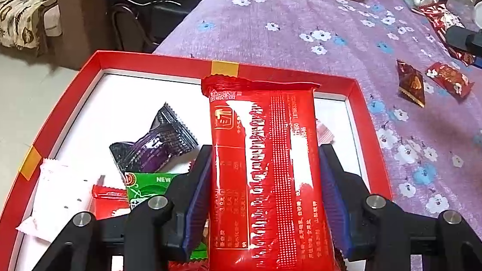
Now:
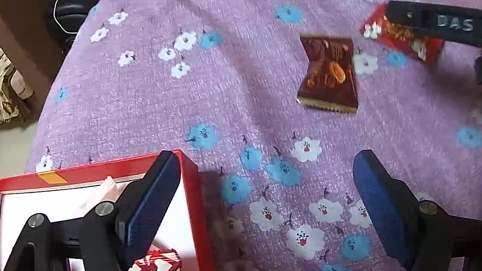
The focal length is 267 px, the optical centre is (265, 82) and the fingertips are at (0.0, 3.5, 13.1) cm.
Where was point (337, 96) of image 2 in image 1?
[417, 94]
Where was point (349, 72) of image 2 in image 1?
[422, 86]
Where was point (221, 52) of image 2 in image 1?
[351, 50]
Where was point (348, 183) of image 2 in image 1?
[422, 137]
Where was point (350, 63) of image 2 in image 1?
[422, 83]
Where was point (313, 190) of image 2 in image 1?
[405, 134]
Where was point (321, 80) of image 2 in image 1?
[410, 83]
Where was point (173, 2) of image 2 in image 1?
[305, 8]
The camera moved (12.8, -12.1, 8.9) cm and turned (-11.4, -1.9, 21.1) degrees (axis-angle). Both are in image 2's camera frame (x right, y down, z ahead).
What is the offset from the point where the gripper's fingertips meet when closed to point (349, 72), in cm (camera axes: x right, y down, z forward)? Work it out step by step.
In image 1: (422, 86)
Lens distortion: too large to triangulate
Estimated depth ≈ 19.8 cm
Right of the camera ≈ 6.4 cm
Down from the camera ≈ -0.8 cm
Offset = (right, down, depth) - fingertips = (6.4, -0.8, 19.8) - (0.0, 3.5, 13.1) = (6.4, -4.3, 6.7) cm
Between the fingers? no
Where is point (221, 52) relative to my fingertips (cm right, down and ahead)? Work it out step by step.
In image 1: (351, 50)
Lens distortion: small
Corrected for the turn = (351, 50) rotated by (11.4, 1.9, -21.1) degrees = (337, -39)
Parallax in x = 337 - 221 = 116 px
Pixels from centre = 337 - 265 = 72 px
Depth = (focal length · move right - pixels from centre · move ahead) / parallax = (267 · 12.8 - 72 · 8.9) / 116 = (3417.6 - 640.8) / 116 = 2776.8 / 116 = 23.9 cm
Right of the camera = (x - centre x) · depth / focal length = (221 - 265) · 23.9 / 267 = -3.9 cm
Down from the camera = (y - centre y) · depth / focal length = (52 - 82) · 23.9 / 267 = -2.7 cm
Offset = (right, down, depth) - fingertips = (-3.9, -2.7, 23.9) - (0.0, 3.5, 13.1) = (-3.9, -6.2, 10.8) cm
Between the fingers? no
